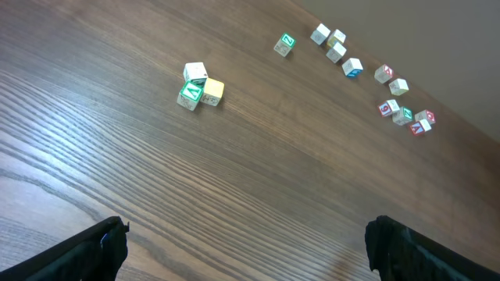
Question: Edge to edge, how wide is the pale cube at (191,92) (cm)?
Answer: around 3.2 cm

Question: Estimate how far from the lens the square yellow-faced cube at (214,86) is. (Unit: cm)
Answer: around 41.3 cm

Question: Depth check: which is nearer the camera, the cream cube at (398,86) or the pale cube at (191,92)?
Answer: the pale cube

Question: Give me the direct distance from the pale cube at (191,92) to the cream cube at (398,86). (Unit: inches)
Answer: around 20.6 in

